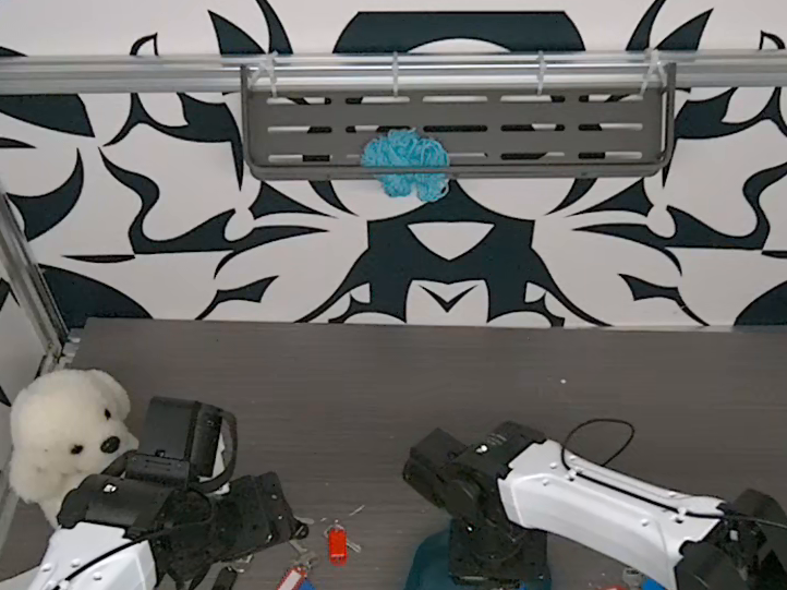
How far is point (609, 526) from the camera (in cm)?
60.4
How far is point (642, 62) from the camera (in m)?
0.94
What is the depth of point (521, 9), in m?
0.89
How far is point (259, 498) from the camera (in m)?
0.75
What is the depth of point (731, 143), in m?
1.03
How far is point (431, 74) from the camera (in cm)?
93.8
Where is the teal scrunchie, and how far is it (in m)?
(396, 148), 0.923 m
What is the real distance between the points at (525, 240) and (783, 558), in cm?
68.5
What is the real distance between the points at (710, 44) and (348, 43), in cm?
41.0
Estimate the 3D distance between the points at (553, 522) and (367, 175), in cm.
48.5
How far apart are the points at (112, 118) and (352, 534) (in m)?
0.58
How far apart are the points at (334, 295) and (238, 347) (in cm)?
16.2
